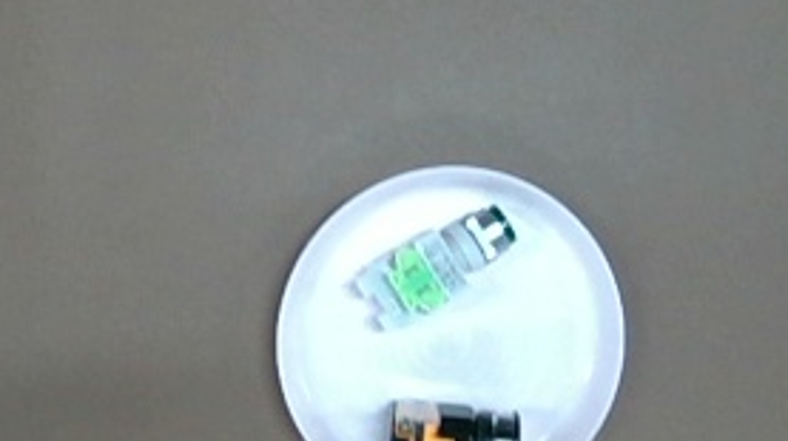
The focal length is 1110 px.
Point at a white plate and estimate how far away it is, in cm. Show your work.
Location: (530, 339)
Opposite edges: (277, 339), (624, 339)
Size in pixels = 624 - 277 = 347 px
Actual size: about 18.5 cm
Distance from the camera = focal length * actual size / size in pixels = 1110 * 18.5 / 347 = 59.2 cm
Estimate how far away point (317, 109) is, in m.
0.580
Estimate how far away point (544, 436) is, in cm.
59.5
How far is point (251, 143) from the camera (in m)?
0.581
